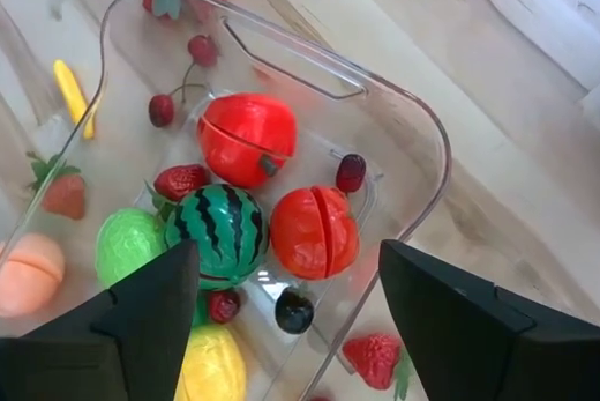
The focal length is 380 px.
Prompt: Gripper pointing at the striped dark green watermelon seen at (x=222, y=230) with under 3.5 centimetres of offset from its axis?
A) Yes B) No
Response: B

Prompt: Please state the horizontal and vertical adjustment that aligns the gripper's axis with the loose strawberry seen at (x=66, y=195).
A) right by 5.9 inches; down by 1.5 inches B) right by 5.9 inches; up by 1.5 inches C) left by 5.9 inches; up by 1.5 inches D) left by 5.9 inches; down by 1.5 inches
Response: D

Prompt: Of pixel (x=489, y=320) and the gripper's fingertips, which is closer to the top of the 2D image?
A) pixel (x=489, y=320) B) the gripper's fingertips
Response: B

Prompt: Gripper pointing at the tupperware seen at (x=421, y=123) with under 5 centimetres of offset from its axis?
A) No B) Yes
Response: A

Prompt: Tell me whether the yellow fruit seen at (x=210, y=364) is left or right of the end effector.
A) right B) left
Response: B

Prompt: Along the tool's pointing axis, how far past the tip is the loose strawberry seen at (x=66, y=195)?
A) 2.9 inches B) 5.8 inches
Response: B

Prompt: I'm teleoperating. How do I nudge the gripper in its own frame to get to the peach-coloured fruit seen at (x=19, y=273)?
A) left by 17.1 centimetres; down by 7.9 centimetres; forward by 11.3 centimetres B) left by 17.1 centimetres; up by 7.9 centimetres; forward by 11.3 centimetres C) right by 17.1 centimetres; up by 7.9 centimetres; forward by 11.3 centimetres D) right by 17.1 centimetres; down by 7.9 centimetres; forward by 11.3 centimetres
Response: A

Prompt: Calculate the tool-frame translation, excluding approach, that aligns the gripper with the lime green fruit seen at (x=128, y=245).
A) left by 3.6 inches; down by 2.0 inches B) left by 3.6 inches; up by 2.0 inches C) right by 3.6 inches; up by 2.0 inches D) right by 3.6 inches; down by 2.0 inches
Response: A

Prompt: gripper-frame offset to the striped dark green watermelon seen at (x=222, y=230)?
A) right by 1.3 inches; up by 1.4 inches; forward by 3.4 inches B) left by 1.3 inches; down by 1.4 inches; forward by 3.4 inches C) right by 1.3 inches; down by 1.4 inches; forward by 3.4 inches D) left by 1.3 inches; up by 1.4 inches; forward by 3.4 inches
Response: B

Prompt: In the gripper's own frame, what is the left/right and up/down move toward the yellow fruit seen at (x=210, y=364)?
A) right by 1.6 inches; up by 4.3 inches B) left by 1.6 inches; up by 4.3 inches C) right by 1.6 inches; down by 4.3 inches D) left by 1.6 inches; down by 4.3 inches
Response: D

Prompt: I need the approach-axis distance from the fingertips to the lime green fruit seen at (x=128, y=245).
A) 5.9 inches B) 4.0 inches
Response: B

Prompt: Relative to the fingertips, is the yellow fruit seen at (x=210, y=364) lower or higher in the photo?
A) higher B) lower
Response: B

